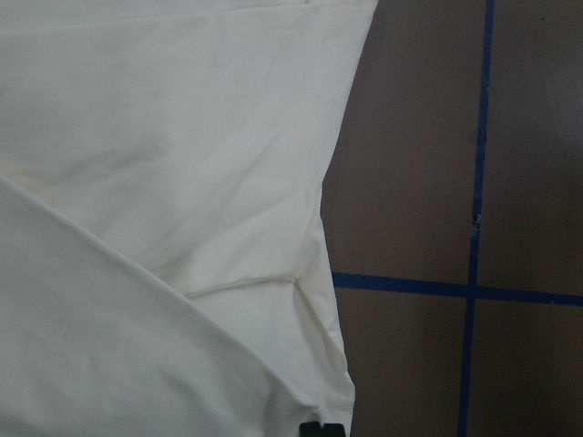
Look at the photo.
closer one (the point at (523, 293), the point at (375, 127)) ... the point at (375, 127)
measured distance the point at (375, 127) to the point at (523, 293) ... 21 cm
straight-line distance the point at (26, 408) to the point at (2, 248) ... 7 cm
Euclidean distance the point at (392, 19) to the point at (490, 198) ... 17 cm
the point at (90, 134) camera range ... 22 cm
range delta the point at (392, 19) minus the point at (2, 248) ... 12 cm
